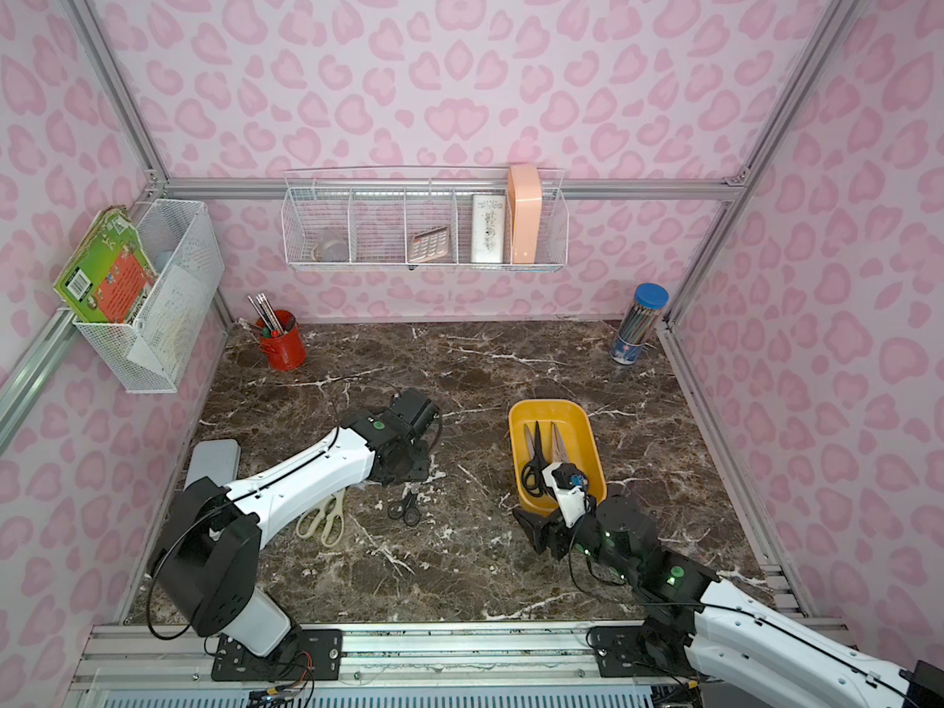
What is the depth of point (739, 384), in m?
1.03
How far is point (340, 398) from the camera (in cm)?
108.2
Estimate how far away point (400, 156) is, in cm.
94.6
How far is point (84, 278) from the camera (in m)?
0.68
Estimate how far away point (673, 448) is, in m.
0.99
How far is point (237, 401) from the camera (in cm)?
107.7
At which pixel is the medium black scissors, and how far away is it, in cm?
(405, 509), 90.5 cm
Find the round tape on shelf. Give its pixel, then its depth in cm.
(329, 250), 95.2 cm
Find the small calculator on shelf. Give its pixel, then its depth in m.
(432, 244), 0.957 m
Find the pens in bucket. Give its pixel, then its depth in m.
(272, 327), 1.102 m
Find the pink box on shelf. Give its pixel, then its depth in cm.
(524, 186), 82.9 cm
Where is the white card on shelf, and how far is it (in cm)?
(487, 226), 94.4 cm
